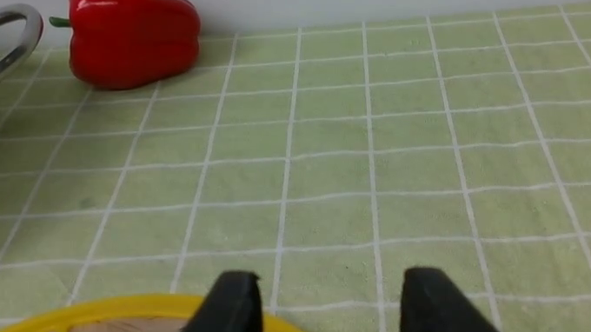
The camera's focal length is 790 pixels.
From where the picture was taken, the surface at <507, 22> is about 0.489 metres away.
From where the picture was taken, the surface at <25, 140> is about 0.444 metres away.
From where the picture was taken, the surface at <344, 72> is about 0.464 metres away.
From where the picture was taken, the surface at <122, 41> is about 0.461 metres away.
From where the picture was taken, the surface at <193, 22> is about 0.497 metres away.
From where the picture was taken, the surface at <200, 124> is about 0.436 metres away.
